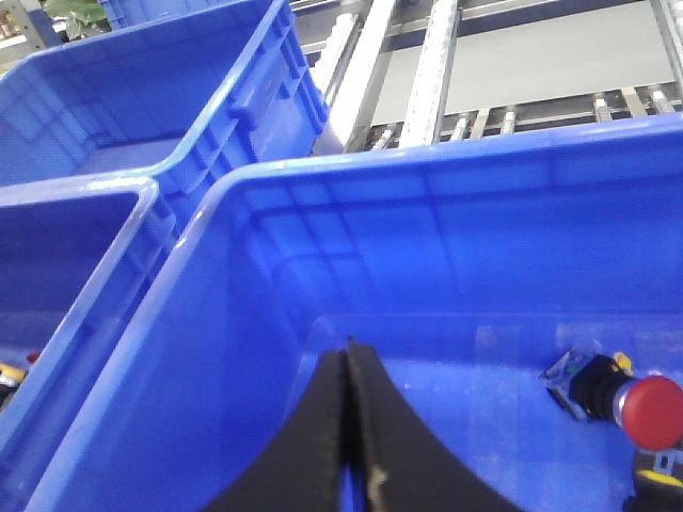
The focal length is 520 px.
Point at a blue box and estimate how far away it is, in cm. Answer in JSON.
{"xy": [86, 244], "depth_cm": 45.2}
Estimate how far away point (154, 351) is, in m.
0.283
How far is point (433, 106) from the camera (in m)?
0.642
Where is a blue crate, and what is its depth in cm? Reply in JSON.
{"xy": [473, 258], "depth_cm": 35.6}
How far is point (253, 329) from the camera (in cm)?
37.1
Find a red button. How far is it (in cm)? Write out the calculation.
Location: (653, 408)
Endpoints: (652, 377), (652, 450)
Size in the image = 450 − 377 = 73 px
Real size ≈ 3.7 cm
Depth = focal length × real size / size in the image = 520 × 3.7 / 73 = 26.4 cm
